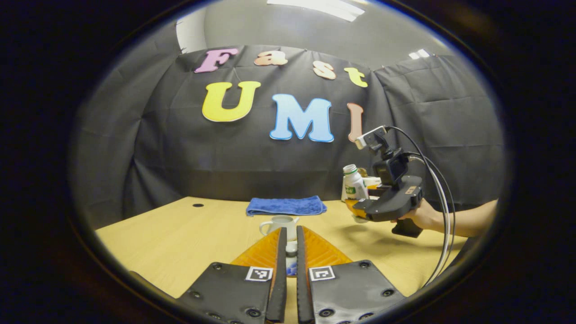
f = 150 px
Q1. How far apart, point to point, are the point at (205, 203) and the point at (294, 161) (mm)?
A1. 532 mm

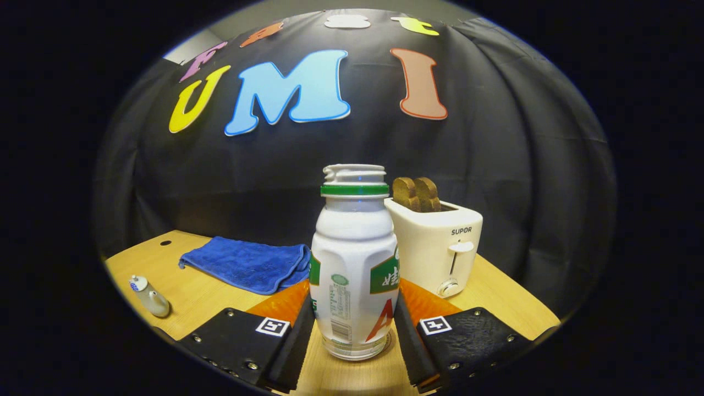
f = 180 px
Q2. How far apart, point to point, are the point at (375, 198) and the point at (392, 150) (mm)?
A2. 350 mm

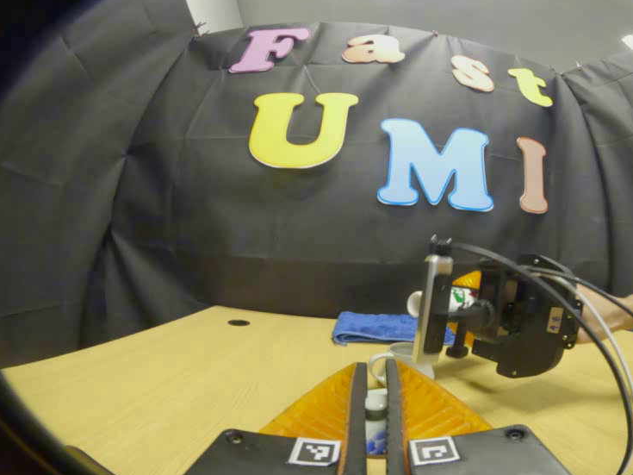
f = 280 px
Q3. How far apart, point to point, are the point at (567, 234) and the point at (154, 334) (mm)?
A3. 1258 mm

